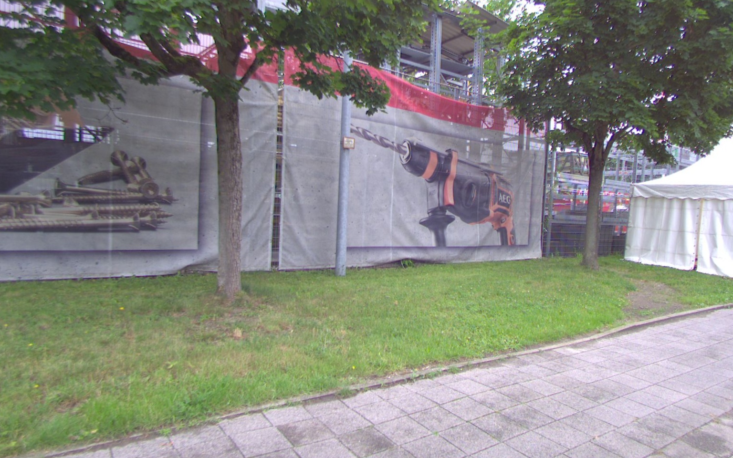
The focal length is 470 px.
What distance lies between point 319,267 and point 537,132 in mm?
7259

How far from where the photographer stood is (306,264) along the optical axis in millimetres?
9245

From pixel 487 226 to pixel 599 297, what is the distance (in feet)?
15.0

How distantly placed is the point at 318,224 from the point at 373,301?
10.0 feet

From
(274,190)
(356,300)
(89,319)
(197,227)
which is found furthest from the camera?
(274,190)

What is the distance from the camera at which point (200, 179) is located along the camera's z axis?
26.6ft

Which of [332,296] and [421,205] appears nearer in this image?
[332,296]

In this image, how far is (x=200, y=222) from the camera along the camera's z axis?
8.13m

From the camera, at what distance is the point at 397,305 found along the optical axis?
6.51 meters

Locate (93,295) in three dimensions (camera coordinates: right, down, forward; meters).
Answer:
(-3.39, 0.80, 6.11)

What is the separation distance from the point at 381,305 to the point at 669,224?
1071 cm

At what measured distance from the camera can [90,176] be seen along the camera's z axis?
7238mm

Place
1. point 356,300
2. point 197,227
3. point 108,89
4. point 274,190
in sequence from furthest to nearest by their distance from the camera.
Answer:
point 274,190 > point 197,227 > point 356,300 > point 108,89

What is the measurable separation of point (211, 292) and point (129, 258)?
2.04 meters

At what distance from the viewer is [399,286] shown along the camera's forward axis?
779 centimetres

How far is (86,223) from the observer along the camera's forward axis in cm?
723

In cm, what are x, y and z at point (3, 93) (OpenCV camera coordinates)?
(-274, -99, 375)

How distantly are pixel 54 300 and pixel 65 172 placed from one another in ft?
7.37

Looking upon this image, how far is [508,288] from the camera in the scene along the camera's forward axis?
8.04m

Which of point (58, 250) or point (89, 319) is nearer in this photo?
point (89, 319)

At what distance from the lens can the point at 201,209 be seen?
26.6ft

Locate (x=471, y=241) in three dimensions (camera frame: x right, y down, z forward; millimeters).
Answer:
(2605, 285, 11578)

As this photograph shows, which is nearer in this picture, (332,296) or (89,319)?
(89,319)
